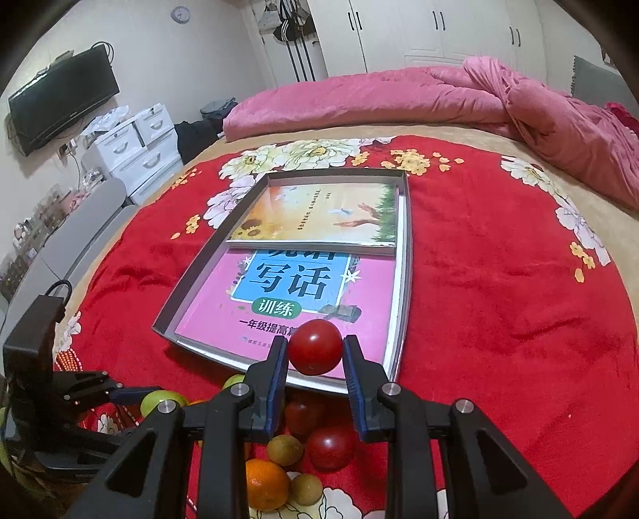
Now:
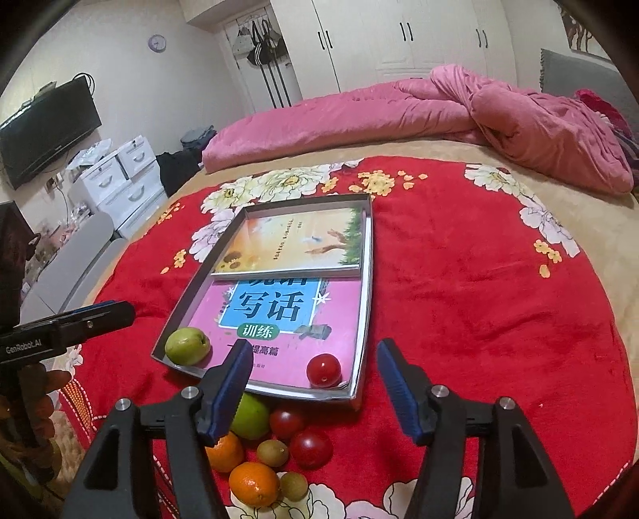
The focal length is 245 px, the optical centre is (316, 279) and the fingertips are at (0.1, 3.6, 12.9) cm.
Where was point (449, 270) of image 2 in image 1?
[487, 259]
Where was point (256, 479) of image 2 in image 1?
[265, 479]
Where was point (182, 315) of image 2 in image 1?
[190, 284]
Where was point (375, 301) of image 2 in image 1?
[410, 285]
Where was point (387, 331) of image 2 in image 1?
[422, 318]
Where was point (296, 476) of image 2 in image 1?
[311, 479]
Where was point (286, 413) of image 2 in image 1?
[304, 407]
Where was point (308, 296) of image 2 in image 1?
[336, 273]
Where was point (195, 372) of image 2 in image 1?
[201, 348]
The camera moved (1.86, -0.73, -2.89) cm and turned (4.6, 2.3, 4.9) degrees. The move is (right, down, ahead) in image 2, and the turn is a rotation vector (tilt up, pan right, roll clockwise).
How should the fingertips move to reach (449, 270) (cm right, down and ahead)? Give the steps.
Match in image 1: (487, 259)
Lens distortion: too large to triangulate
Estimated depth ≈ 24.6 cm
Right of the camera ≈ 14.9 cm
Down from the camera ≈ -1.0 cm
From the fingertips = (right, down, depth) − fingertips = (14.9, -1.0, 24.6) − (0.1, 3.6, 12.9) = (14.8, -4.6, 11.7) cm
Would closing now pinch that exact spot? no
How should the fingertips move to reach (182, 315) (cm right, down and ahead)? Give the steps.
Match in image 1: (190, 284)
Lens distortion: too large to triangulate
Estimated depth ≈ 27.7 cm
Right of the camera ≈ -17.1 cm
Down from the camera ≈ 4.6 cm
From the fingertips = (right, down, depth) − fingertips = (-17.1, 4.6, 27.7) − (0.1, 3.6, 12.9) = (-17.2, 1.0, 14.8) cm
Would closing now pinch that exact spot? no
